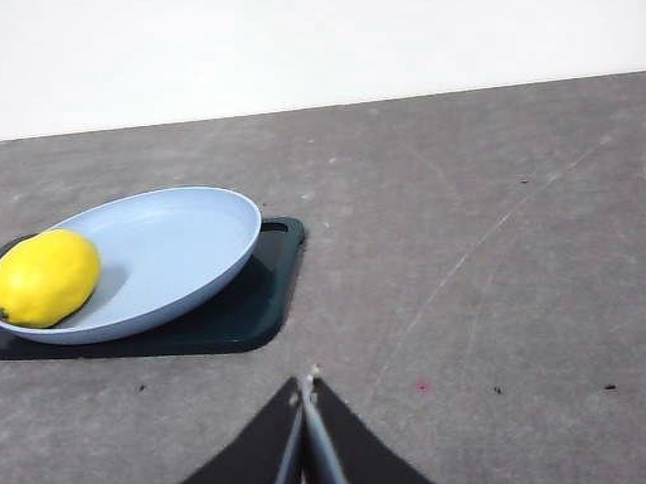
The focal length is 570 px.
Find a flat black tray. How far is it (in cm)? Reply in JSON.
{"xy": [257, 313], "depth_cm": 36.9}
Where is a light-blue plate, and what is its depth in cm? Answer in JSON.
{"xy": [175, 246], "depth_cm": 44.5}
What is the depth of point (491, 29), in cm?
68.2
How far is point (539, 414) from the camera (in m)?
0.27
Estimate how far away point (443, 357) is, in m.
0.32
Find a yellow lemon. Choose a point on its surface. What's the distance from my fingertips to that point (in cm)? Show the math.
Where the fingertips would meet: at (309, 418), depth ≈ 12.3 cm
Yellow lemon: at (43, 275), depth ≈ 35.5 cm
Ahead = object depth - fingertip depth = 35.5 - 12.3 = 23.2 cm
Right of the fingertips ≈ -16.4 cm
Down from the fingertips ≈ -3.4 cm
Distance = √(ahead² + right² + down²) = √(23.2² + (-16.4)² + (-3.4)²) = 28.6 cm
